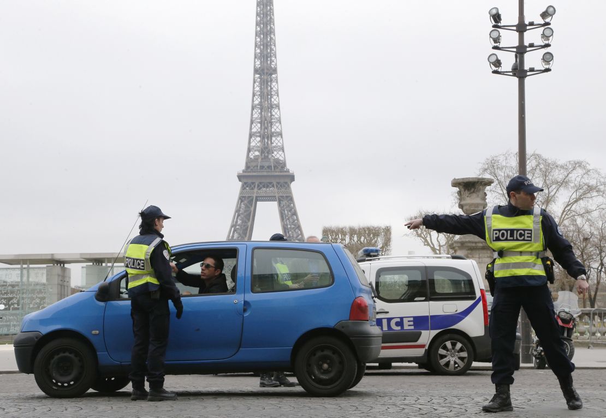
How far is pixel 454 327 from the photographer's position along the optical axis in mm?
11945

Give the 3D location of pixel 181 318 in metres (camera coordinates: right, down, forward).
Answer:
(-1.06, 0.95, 8.19)

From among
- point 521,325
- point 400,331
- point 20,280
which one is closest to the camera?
point 400,331

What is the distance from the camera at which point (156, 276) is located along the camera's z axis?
7.91 metres

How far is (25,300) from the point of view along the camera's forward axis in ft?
70.6

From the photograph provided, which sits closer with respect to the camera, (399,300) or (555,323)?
(555,323)

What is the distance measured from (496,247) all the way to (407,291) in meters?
5.42

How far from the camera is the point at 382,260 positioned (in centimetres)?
1246

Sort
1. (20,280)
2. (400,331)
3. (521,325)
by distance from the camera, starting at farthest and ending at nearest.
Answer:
(20,280) → (521,325) → (400,331)

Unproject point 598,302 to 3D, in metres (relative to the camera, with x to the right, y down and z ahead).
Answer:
(22.35, 7.08, 71.06)

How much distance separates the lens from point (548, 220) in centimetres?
670

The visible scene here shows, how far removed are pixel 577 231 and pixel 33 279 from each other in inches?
1323

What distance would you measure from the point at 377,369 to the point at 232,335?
5907mm

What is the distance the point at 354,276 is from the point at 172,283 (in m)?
1.60

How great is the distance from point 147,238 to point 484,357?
5.55m

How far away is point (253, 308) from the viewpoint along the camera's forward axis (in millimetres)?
8156

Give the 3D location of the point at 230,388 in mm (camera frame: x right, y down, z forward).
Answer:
(-758, 1886, 9852)

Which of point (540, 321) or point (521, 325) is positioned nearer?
point (540, 321)

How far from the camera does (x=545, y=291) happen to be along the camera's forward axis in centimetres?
664

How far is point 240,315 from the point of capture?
8133 mm

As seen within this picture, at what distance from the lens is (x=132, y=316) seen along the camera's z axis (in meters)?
8.02

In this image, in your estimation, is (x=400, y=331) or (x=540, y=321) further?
(x=400, y=331)

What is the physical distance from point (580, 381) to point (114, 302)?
5.25m
